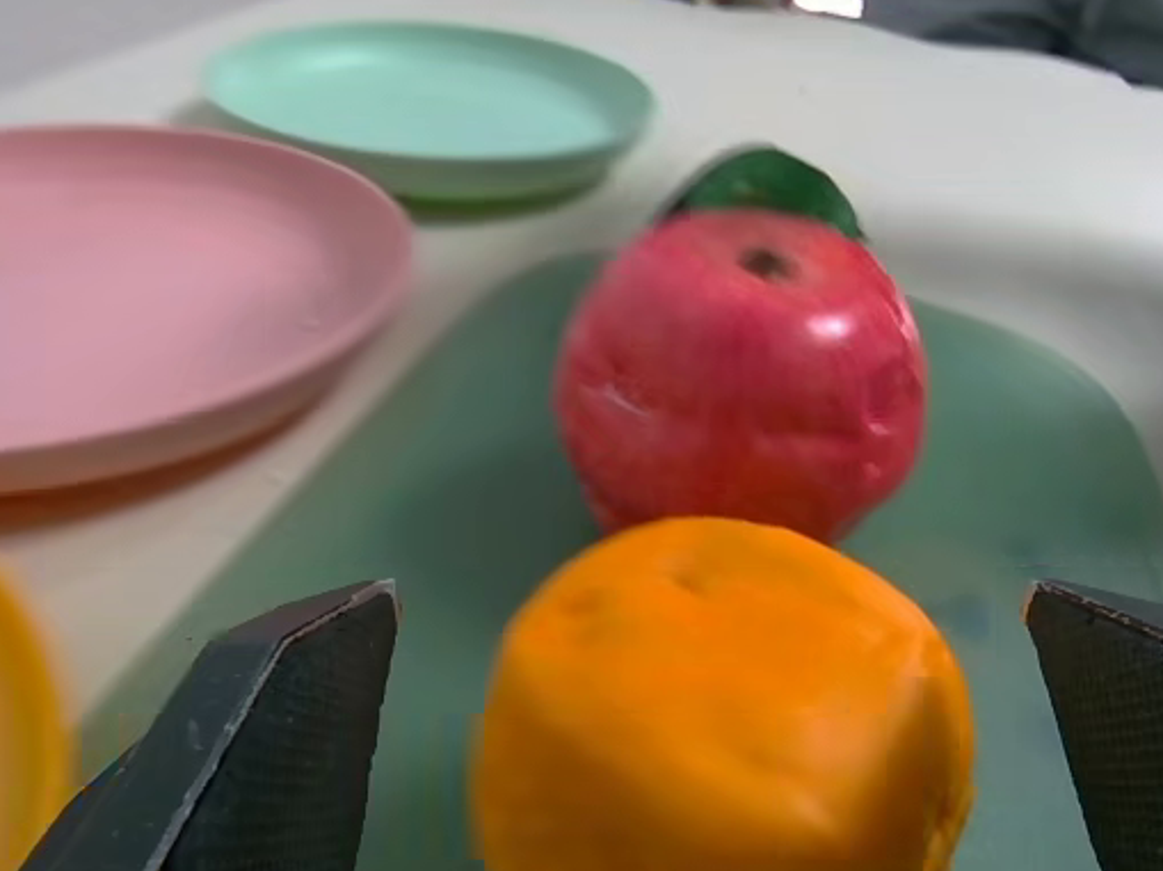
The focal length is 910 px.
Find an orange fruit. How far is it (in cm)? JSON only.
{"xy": [720, 771], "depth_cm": 9.3}
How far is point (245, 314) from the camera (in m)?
0.261
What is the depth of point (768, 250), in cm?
17.2
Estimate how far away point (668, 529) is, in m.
0.126
